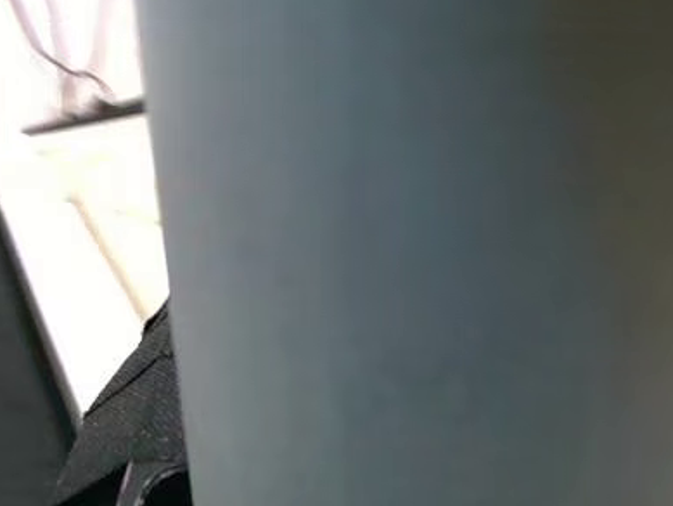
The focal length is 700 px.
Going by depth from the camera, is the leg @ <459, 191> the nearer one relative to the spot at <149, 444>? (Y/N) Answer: Y
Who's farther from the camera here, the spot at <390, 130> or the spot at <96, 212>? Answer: spot at <96, 212>
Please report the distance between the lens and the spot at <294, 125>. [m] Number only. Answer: 0.044
